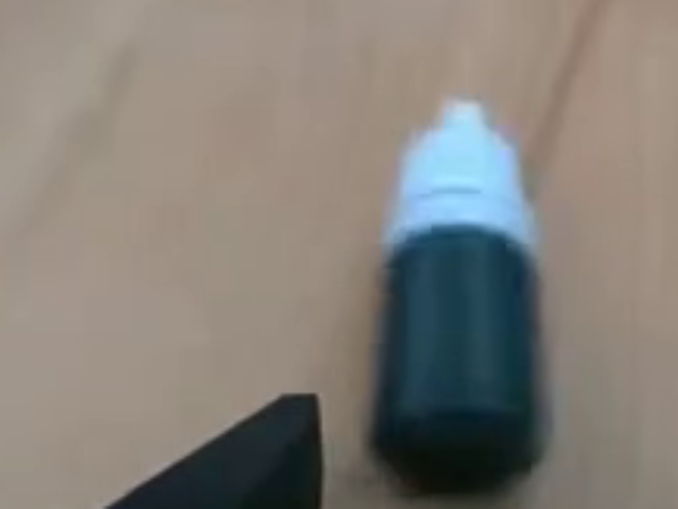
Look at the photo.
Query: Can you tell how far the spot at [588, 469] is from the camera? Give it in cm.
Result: 10.5
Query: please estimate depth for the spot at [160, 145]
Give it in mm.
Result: 144
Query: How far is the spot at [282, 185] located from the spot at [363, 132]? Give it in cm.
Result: 1.4
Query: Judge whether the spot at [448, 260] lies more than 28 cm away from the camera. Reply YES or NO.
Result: NO
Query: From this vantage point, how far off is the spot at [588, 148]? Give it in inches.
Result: 5.2
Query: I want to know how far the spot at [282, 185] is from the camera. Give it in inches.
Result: 5.3
